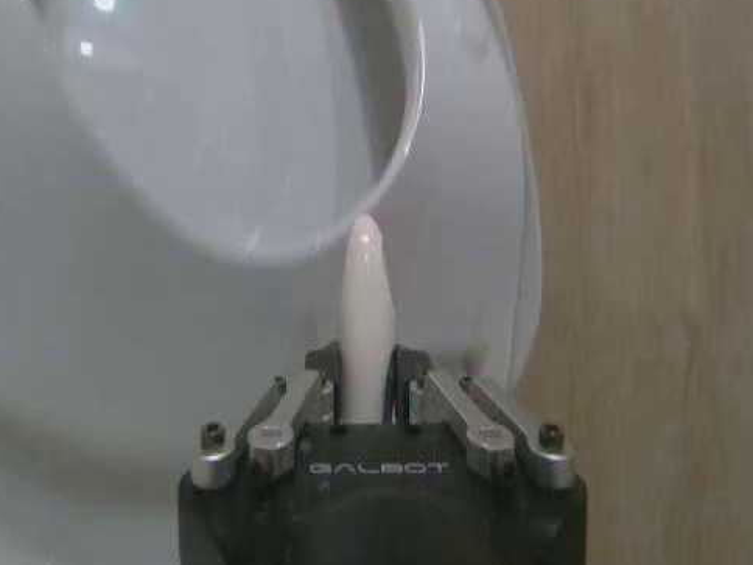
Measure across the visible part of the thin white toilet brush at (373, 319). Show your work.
Actual span ≈ 2.0 cm
Edge pixels: (341, 319), (395, 319)
Span in pixels = 395 − 341 = 54 px
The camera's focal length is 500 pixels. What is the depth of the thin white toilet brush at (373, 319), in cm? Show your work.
Depth = focal length × actual span ÷ span in pixels = 500 × 2.0 ÷ 54 = 18.5 cm
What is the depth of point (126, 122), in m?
0.247
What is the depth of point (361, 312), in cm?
18.3
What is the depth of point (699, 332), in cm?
51.9
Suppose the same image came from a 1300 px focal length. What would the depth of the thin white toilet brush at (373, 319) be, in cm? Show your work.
Depth = focal length × actual span ÷ span in pixels = 1300 × 2.0 ÷ 54 = 48.1 cm
